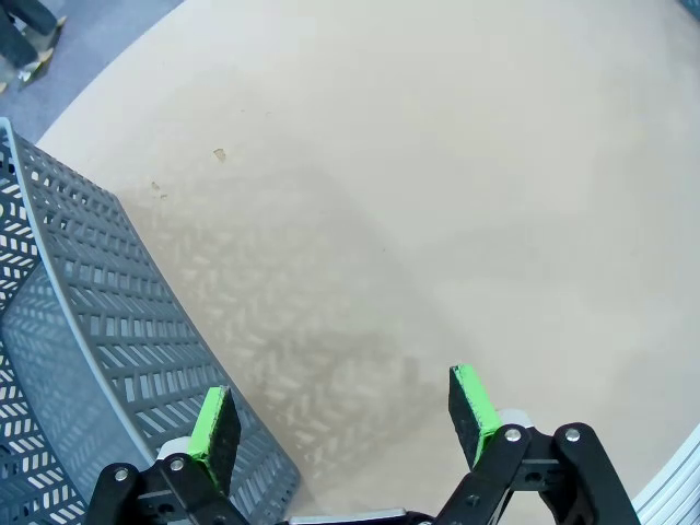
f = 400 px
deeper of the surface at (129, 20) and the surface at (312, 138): The surface at (129, 20).
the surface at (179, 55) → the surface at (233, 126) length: 107 millimetres.
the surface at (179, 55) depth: 298 millimetres.
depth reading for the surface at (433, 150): 258 millimetres.
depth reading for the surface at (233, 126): 279 millimetres.
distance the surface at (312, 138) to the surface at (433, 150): 85 millimetres.
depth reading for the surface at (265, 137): 274 millimetres.
